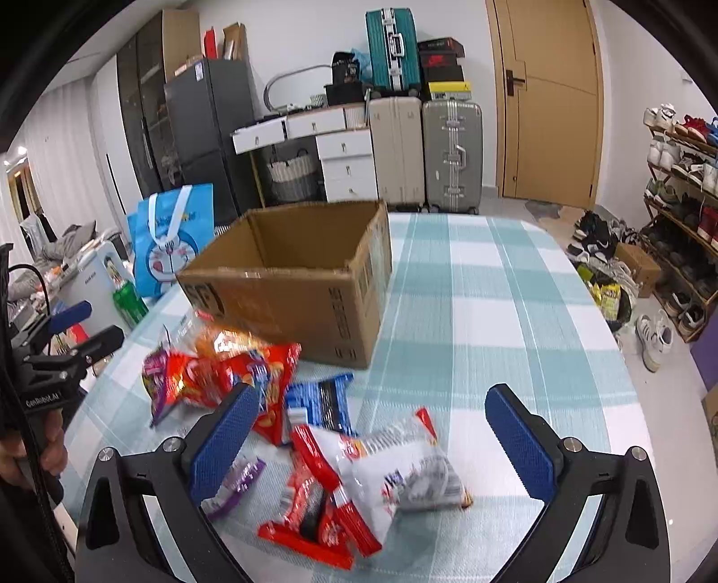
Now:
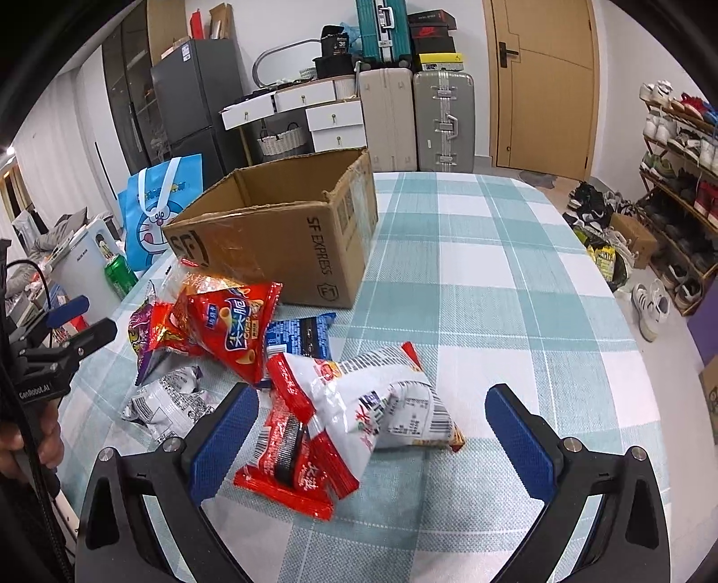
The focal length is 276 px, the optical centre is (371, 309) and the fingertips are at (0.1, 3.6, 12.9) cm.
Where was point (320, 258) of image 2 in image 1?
[339, 324]
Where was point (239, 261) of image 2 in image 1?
[257, 317]
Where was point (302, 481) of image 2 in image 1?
[326, 538]
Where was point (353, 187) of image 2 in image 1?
[371, 247]
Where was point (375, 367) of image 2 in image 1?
[397, 447]
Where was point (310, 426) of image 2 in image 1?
[337, 495]
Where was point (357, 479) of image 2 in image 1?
[380, 542]
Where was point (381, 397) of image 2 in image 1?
[403, 476]
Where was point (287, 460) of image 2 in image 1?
[312, 520]
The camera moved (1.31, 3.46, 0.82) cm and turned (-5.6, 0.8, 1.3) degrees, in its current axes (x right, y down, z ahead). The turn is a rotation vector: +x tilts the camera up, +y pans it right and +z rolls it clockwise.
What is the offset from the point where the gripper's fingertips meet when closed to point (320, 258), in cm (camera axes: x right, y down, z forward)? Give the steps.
In image 1: (339, 324)
Lens distortion: small
Without the rotation = (339, 324) rotated by (5.6, -0.8, -1.3) degrees = (335, 298)
Parallax in y = 298 - 258 = 40 px
Pixels from centre = 298 - 309 = -11 px
Depth = (focal length × move down - pixels from centre × move ahead) / parallax = (276 × 3.46 - (-11) × 0.82) / 40 = (954.96 - (-9.02)) / 40 = 963.98 / 40 = 24.1 cm
Right of the camera ≈ -4.6 cm
Down from the camera ≈ -4.6 cm
Offset = (right, down, depth) - fingertips = (-4.6, -4.6, 24.1) - (0.1, 3.6, 12.9) = (-4.7, -8.2, 11.2) cm
Would the fingertips close on that exact spot? no
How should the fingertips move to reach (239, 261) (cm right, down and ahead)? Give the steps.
In image 1: (257, 317)
Lens distortion: too large to triangulate
Depth ≈ 25.3 cm
Right of the camera ≈ -13.3 cm
Down from the camera ≈ -4.9 cm
Offset = (right, down, depth) - fingertips = (-13.3, -4.9, 25.3) - (0.1, 3.6, 12.9) = (-13.4, -8.5, 12.4) cm
Would the fingertips close on that exact spot? no
